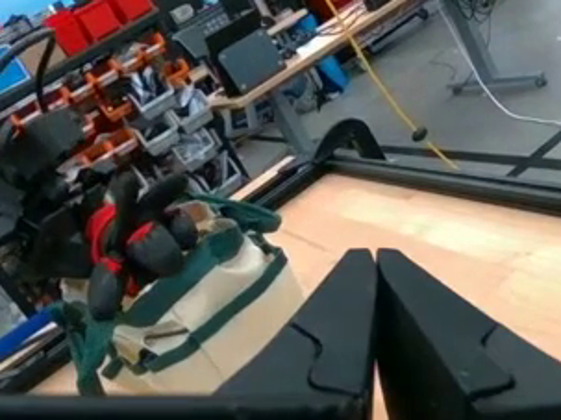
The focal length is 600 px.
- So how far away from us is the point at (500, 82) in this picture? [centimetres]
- 313.2 centimetres
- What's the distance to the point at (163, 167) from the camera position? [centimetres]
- 242.4 centimetres
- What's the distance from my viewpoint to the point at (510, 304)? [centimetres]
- 41.2 centimetres
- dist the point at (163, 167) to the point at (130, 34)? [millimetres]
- 533 millimetres
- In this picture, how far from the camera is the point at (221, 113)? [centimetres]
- 257.6 centimetres
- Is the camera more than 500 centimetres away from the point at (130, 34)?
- No
